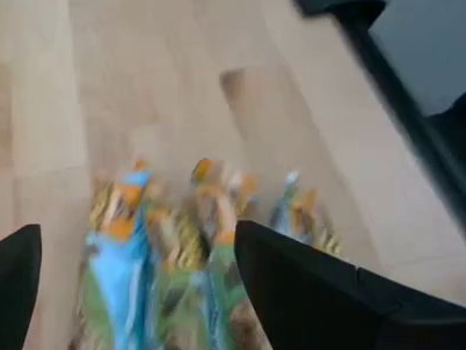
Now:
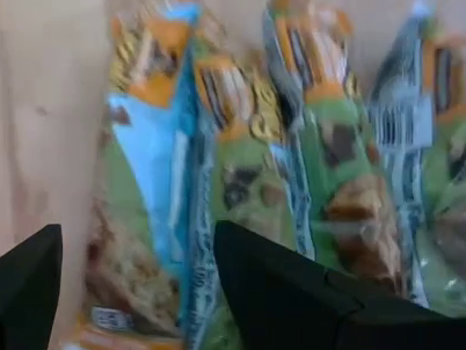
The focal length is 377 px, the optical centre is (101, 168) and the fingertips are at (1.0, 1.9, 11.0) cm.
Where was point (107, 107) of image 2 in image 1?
[85, 243]
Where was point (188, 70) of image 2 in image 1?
[141, 217]
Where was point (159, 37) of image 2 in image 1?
[122, 194]
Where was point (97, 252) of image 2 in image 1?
[76, 348]
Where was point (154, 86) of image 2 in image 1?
[118, 228]
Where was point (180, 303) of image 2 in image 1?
out of view
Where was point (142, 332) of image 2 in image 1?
out of view
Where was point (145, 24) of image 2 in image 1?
[113, 184]
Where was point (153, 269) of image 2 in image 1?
out of view
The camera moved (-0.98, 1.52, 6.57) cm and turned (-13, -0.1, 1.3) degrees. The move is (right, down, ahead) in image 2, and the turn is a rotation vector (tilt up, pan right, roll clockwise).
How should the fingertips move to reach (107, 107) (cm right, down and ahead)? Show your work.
Match in image 1: (85, 243)
Lens distortion: small
Corrected for the turn = (85, 243) rotated by (13, 0.1, -1.3) degrees = (87, 157)
Shift in y = 157 - 107 = 50 px
Pixels from centre = 157 - 168 = -11 px
Depth = (focal length * move down - pixels from centre * move ahead) / shift = (377 * 1.52 - (-11) * 6.57) / 50 = (573.04 - (-72.27)) / 50 = 645.31 / 50 = 12.9 cm
Right of the camera = (x - centre x) * depth / focal length = (107 - 101) * 12.9 / 377 = 0.2 cm
Down from the camera = (y - centre y) * depth / focal length = (107 - 168) * 12.9 / 377 = -2.1 cm
From the fingertips = (right, down, depth) - fingertips = (0.2, -2.1, 12.9) - (1.0, 1.9, 11.0) = (-0.8, -4.0, 1.9) cm
Would closing now pinch that exact spot? no
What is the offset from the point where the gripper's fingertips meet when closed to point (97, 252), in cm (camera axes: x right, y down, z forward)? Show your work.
Match in image 1: (76, 348)
Lens distortion: small, but there's too little parallax to triangulate reliably
Depth ~ 11.4 cm
Right of the camera = (x - centre x) * depth / focal length = (97 - 101) * 11.4 / 377 = -0.1 cm
Down from the camera = (y - centre y) * depth / focal length = (252 - 168) * 11.4 / 377 = 2.5 cm
From the fingertips = (right, down, depth) - fingertips = (-0.1, 2.5, 11.4) - (1.0, 1.9, 11.0) = (-1.1, 0.6, 0.4) cm
Would closing now pinch that exact spot? yes
